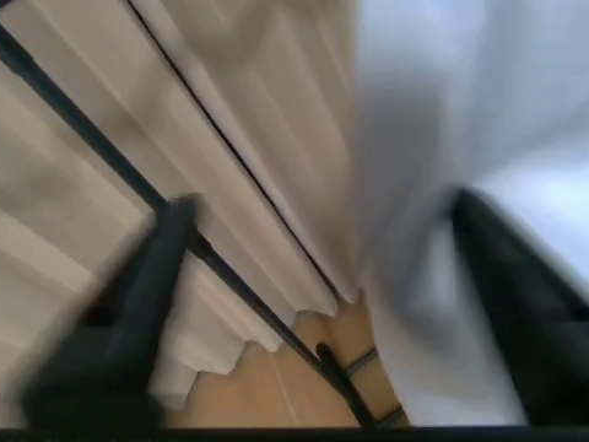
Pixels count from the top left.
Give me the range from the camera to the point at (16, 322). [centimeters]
82.5 cm
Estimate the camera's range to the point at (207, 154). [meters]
0.738 m
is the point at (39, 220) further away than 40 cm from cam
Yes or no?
yes
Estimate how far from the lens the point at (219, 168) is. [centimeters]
76.8 cm
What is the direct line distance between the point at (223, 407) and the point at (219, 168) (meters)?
0.840 m
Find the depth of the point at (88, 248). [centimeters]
78.4 cm
